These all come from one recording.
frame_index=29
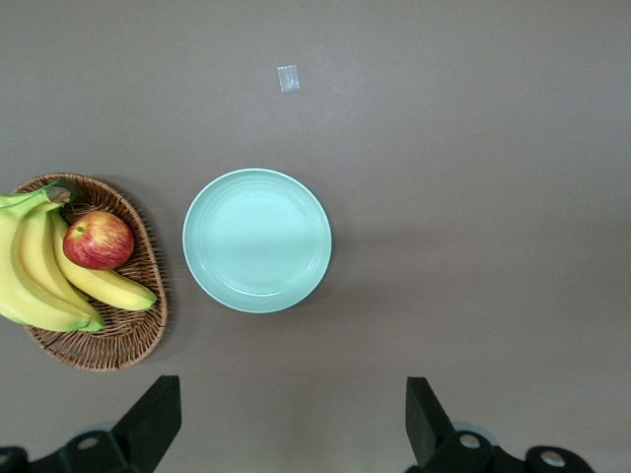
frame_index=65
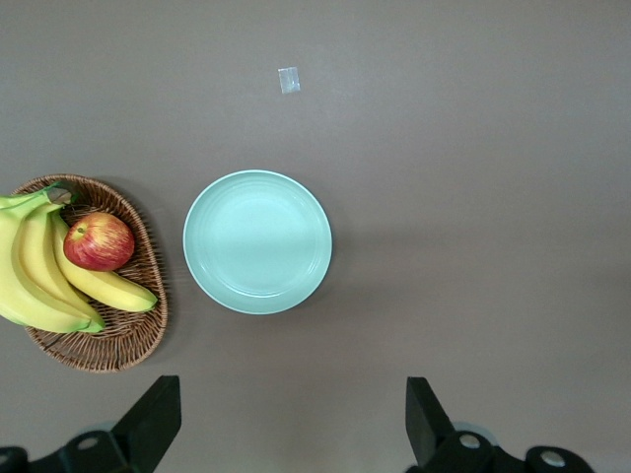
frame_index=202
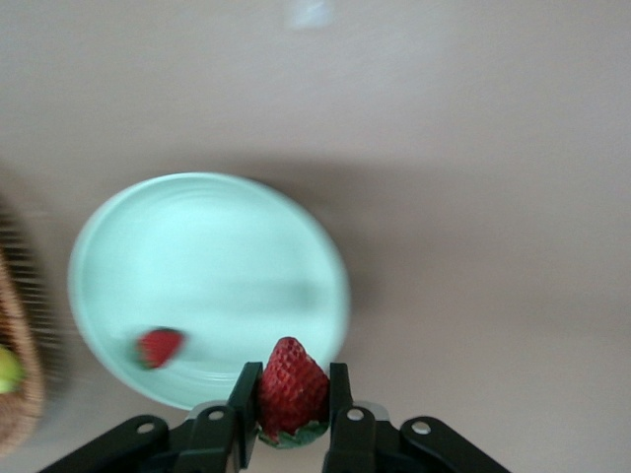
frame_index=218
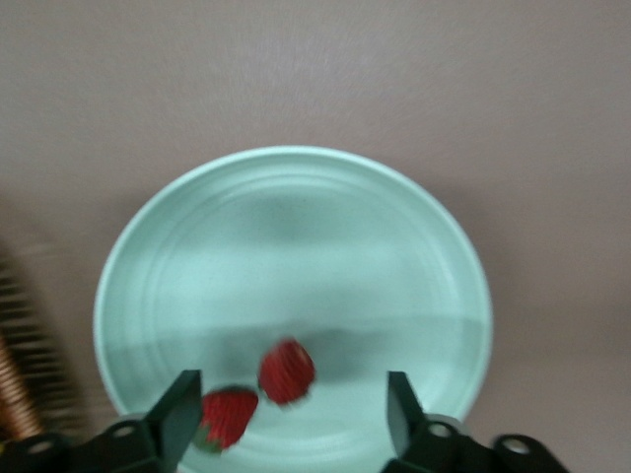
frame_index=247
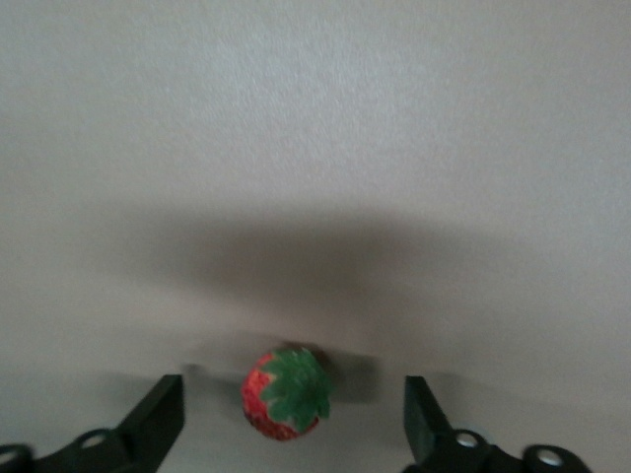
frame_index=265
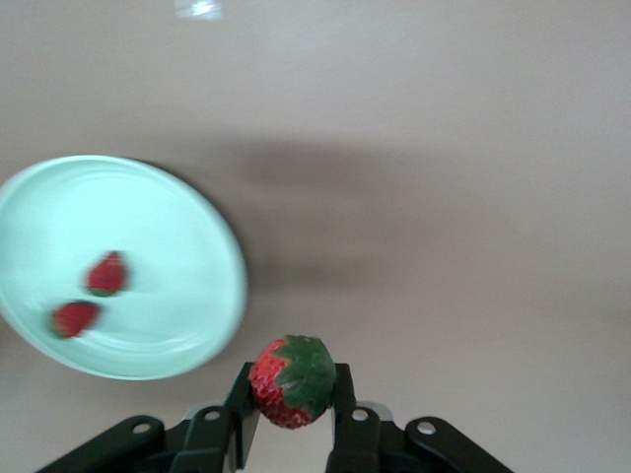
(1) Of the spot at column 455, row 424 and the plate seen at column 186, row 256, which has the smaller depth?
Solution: the plate seen at column 186, row 256
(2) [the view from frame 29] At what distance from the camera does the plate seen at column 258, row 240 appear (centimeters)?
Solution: 52.9cm
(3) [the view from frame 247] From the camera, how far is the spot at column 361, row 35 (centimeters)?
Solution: 13.3cm
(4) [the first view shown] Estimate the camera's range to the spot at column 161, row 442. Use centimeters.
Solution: 13.3cm
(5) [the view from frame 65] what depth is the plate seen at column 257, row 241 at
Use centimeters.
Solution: 53.0cm
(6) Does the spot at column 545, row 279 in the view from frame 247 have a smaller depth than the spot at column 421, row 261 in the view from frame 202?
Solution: yep
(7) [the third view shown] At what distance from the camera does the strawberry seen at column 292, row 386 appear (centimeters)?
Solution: 13.7cm
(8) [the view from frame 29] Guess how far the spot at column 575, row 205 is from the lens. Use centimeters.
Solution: 52.3cm
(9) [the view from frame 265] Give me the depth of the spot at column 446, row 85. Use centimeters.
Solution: 27.7cm
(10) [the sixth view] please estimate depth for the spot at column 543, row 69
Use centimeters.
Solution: 27.4cm
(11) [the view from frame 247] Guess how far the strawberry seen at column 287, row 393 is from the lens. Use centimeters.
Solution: 13.6cm
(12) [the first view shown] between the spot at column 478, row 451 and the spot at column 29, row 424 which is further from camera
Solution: the spot at column 29, row 424
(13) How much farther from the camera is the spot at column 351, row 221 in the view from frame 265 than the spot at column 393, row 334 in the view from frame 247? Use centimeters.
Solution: 16.3cm
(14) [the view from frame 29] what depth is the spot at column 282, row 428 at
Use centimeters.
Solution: 59.8cm
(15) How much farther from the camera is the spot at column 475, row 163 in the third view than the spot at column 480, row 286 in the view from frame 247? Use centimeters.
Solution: 12.3cm
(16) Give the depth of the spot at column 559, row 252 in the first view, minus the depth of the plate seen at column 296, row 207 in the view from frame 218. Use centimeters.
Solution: 34.4cm
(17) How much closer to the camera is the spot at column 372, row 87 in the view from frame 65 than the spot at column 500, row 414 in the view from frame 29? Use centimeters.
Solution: 10.0cm
